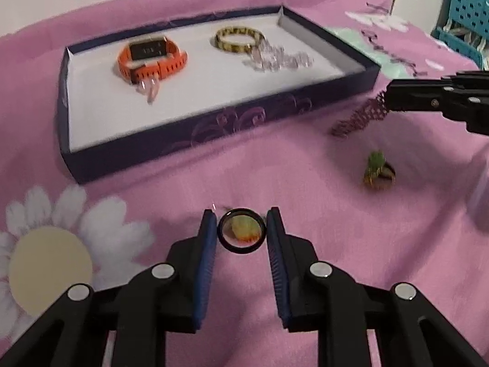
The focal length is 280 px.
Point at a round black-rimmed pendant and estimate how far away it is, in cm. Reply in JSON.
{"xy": [241, 229], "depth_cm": 12.6}
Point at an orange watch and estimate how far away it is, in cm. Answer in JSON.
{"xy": [149, 49], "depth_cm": 28.7}
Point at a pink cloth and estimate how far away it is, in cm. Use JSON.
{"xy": [455, 231], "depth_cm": 15.7}
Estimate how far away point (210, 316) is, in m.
0.124
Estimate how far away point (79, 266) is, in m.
0.134
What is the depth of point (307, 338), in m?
0.116
